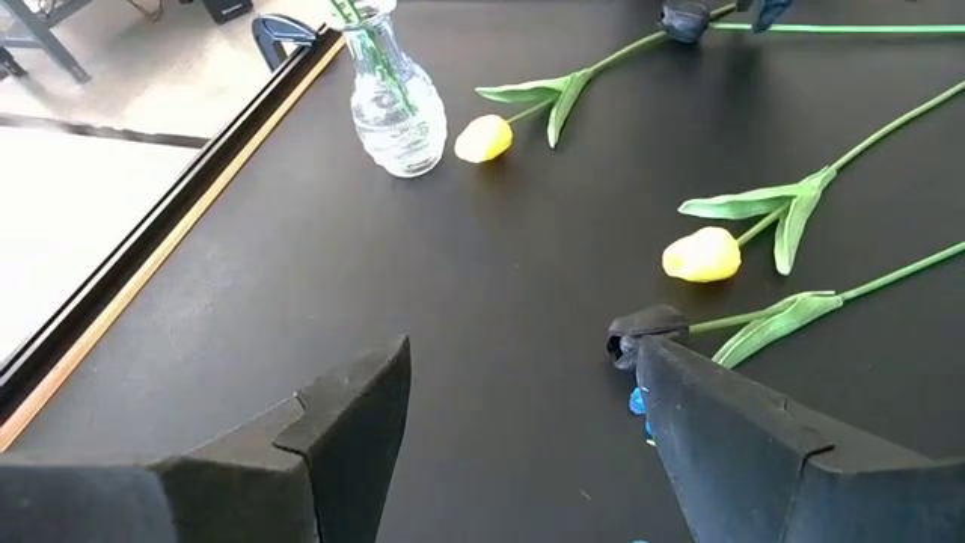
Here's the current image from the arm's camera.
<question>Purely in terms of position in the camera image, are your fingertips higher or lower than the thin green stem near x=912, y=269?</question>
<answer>lower</answer>
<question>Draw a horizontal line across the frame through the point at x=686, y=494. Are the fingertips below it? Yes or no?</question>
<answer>no</answer>
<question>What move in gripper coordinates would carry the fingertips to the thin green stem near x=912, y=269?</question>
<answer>right: 24.1 centimeters, then down: 3.8 centimeters, then forward: 17.3 centimeters</answer>
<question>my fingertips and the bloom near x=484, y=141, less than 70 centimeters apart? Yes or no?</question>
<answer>yes</answer>
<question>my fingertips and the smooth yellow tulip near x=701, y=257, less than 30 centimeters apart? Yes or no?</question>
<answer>yes</answer>
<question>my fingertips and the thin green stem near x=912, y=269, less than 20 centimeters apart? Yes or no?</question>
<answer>no</answer>
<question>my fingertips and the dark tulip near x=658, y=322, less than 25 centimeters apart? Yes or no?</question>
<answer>yes</answer>
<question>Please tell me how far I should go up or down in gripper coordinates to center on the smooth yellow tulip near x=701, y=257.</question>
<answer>down: 3.2 centimeters</answer>
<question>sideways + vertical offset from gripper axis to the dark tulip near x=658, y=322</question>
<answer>right: 8.2 centimeters, then down: 5.8 centimeters</answer>
